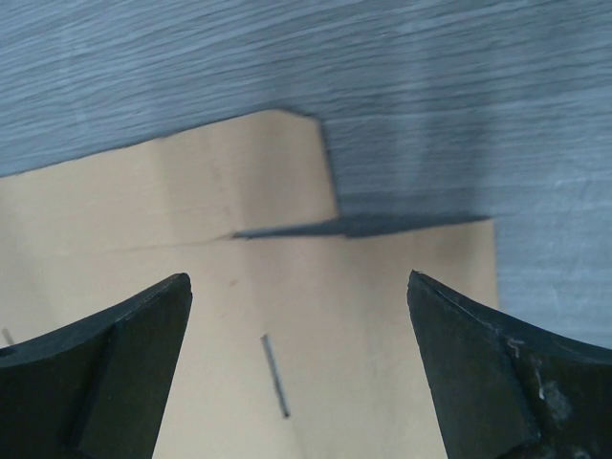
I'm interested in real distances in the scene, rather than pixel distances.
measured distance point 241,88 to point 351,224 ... 0.081 metres
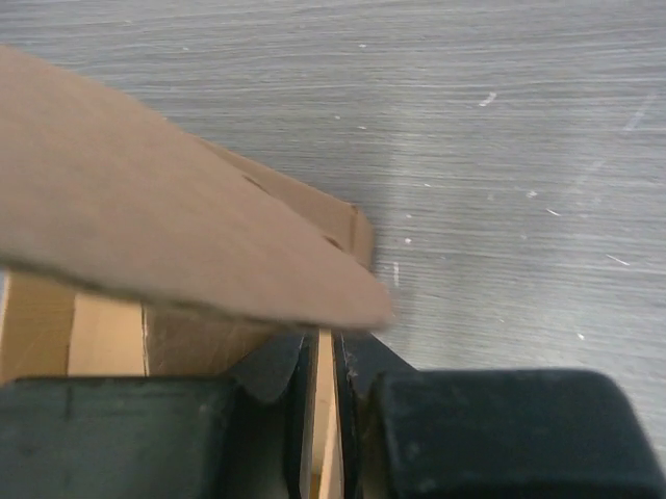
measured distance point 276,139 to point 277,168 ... 0.023 metres
